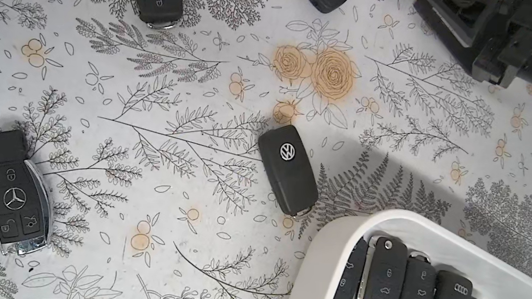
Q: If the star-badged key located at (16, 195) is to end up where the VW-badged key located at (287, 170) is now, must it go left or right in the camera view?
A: right
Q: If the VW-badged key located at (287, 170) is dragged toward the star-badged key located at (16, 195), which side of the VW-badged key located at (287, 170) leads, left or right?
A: left
